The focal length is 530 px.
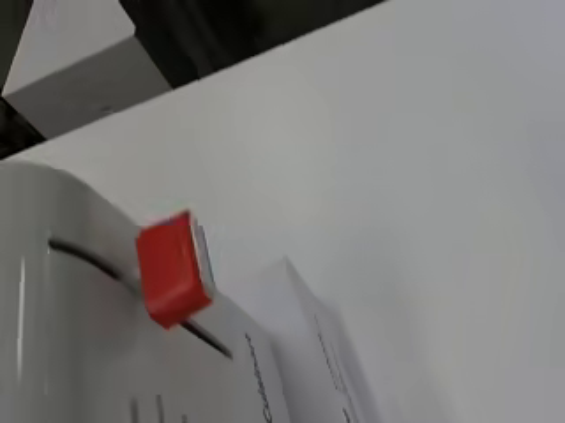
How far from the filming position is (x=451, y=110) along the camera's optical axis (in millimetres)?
406

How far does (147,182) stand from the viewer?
491 millimetres

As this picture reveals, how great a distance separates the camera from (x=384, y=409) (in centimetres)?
31.1

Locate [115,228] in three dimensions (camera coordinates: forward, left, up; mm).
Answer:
(192, 60, -6)

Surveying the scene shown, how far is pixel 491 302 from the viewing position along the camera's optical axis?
1.052 ft

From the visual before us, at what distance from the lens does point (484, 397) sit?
29.5 cm

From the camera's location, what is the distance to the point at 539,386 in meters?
0.288

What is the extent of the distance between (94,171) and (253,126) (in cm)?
17.1

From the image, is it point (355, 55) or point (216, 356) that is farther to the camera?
point (355, 55)

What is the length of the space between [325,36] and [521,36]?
172 millimetres

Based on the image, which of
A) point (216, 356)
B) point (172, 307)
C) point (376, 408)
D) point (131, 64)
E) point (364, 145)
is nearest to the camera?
point (172, 307)

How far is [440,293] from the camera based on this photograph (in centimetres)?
33.5

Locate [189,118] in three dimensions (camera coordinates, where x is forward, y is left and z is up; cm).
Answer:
(51.9, 9.2, 9.0)

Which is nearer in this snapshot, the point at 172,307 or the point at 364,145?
the point at 172,307

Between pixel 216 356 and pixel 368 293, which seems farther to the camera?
pixel 368 293

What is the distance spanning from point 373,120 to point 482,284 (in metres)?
0.163

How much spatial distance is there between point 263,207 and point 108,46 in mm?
980

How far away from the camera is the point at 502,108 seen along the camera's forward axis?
1.279 feet

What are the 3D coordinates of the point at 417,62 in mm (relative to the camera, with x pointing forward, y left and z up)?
(445, -109, 123)

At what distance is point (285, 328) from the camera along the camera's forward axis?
0.303 metres

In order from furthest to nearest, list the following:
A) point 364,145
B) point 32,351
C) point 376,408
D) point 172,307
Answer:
1. point 364,145
2. point 376,408
3. point 172,307
4. point 32,351

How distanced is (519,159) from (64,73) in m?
1.188

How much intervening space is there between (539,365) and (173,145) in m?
0.354
